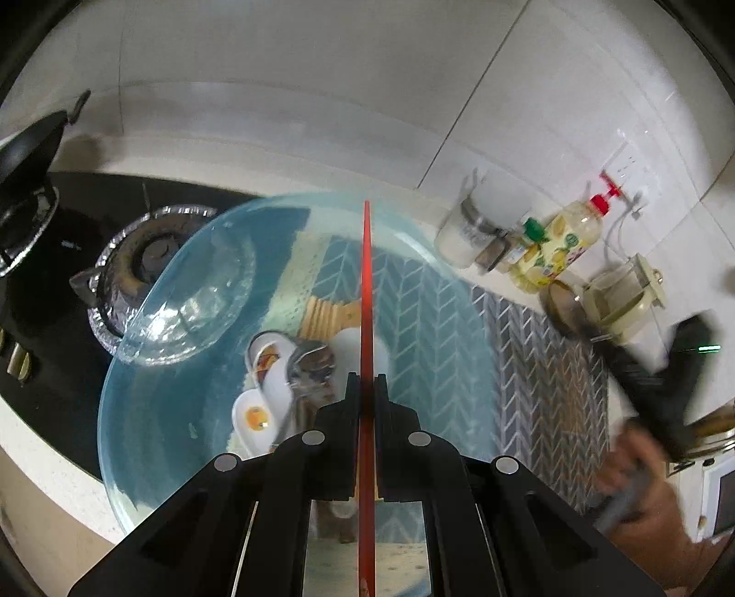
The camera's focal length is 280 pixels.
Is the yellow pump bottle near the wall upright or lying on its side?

It is standing upright.

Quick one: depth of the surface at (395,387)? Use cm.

I'd estimate 30.0 cm.

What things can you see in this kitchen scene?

I can see a stove with burners, a dark pan, a see-through blue round container with utensils, a herringbone mat, a pump bottle and a person's hand holding a black device.

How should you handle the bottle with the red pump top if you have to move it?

Grip it around its body and keep it upright, without pressing the pump.

